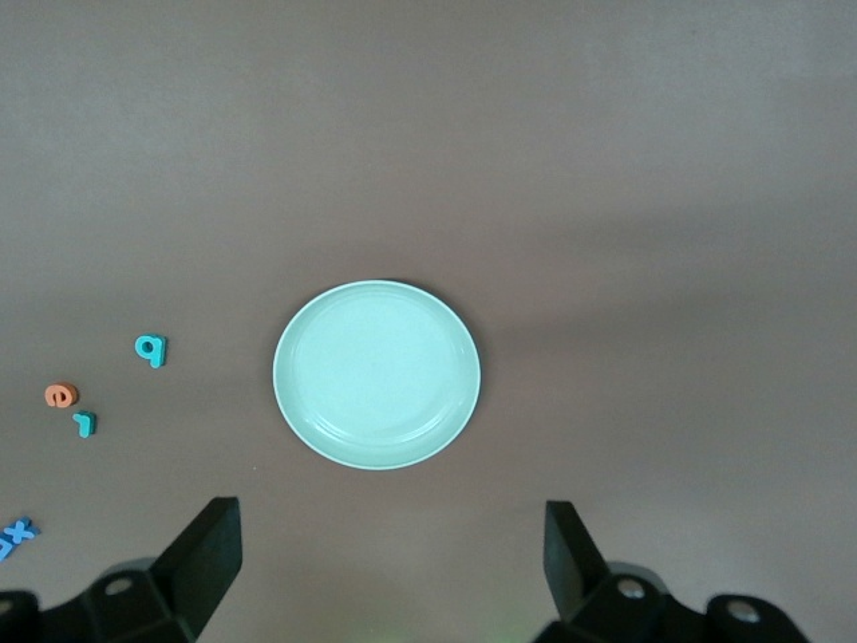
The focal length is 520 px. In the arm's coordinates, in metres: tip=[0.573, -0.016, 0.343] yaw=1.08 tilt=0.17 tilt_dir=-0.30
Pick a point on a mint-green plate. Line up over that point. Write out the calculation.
Mint-green plate: pixel (376, 362)
Spot straight below the gripper: (403, 289)
Gap right in the picture ~ -0.029 m
Gap up in the picture ~ -0.078 m
Picture right, in the arm's axes = (cos(yaw), sin(yaw)) = (cos(1.08), sin(1.08)) = (0.471, 0.882)
Picture up, in the arm's axes = (-sin(yaw), cos(yaw)) = (-0.882, 0.471)
Move = gap right * picture right + gap up * picture up = -0.029 * (0.471, 0.882) + (-0.078) * (-0.882, 0.471) = (0.055, -0.062) m
Target = tip + move = (0.573, -0.016) + (0.055, -0.062) = (0.628, -0.078) m
Distance to move = sqrt(0.055**2 + (-0.062)**2) = 0.083 m
Lined up before the move (within 0.02 m)? 0.083 >= 0.02, so no
